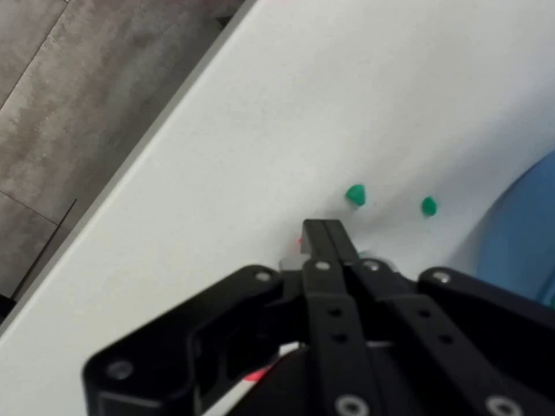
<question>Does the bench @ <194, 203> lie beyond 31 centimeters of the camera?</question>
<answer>No</answer>
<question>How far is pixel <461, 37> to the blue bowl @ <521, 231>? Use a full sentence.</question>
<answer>The 3D distance between pixel <461, 37> and the blue bowl @ <521, 231> comes to 7.4 centimeters.</answer>
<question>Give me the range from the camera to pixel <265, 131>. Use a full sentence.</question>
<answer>The depth of pixel <265, 131> is 16.4 centimeters.</answer>
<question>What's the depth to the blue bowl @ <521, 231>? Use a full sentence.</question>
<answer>From where the picture was taken, the blue bowl @ <521, 231> is about 15.9 centimeters away.</answer>
